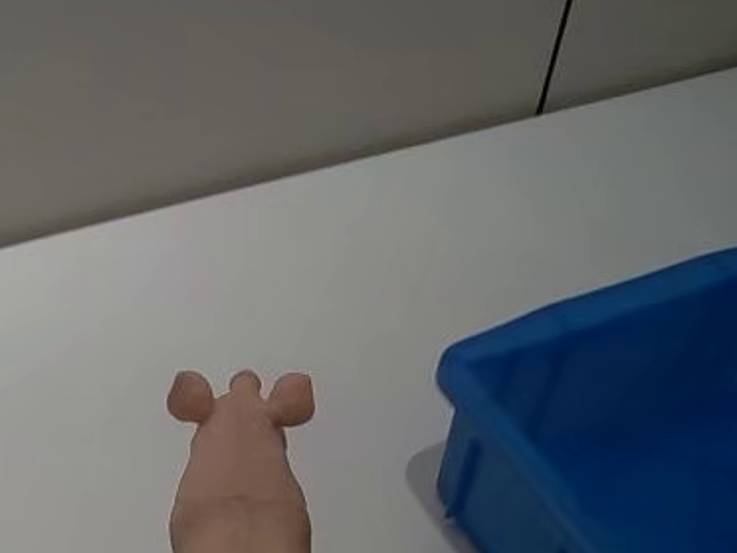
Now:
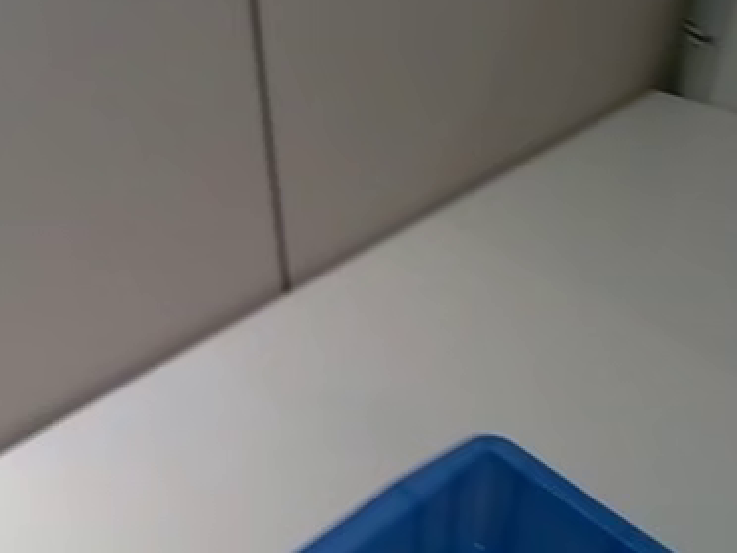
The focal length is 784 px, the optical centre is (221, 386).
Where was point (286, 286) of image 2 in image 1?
[541, 110]
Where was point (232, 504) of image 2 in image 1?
[464, 285]
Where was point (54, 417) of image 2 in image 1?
[277, 176]
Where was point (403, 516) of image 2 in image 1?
[711, 288]
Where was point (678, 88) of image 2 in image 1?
out of view
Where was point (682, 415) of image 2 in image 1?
out of view
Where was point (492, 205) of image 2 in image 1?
out of view
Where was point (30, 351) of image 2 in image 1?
[280, 91]
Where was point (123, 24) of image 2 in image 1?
out of view
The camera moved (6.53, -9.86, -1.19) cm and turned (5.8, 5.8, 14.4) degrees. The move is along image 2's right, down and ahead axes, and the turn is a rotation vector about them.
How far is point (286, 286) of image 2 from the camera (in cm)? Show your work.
Same point in image 1: (541, 110)
Lens distortion: small
Without the rotation = (541, 110) rotated by (-5.8, -5.8, -14.4) degrees = (381, 146)
Parallax in y = 146 - 286 = -140 px
Pixels from centre = 146 - 386 = -240 px
Depth = (focal length * move down - pixels from centre * move ahead) / parallax = (784 * (-9.86) - (-240) * (-1.19)) / (-140) = (-7730.24 - 285.6) / (-140) = -8015.84 / (-140) = 57.3 cm
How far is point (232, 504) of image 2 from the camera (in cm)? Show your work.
Same point in image 1: (464, 285)
Lens distortion: small
Without the rotation = (464, 285) rotated by (-5.8, -5.8, -14.4) degrees = (356, 320)
Parallax in y = 320 - 504 = -184 px
Pixels from centre = 320 - 386 = -66 px
Depth = (focal length * move down - pixels from centre * move ahead) / parallax = (784 * (-9.86) - (-66) * (-1.19)) / (-184) = (-7730.24 - 78.54) / (-184) = -7808.78 / (-184) = 42.4 cm
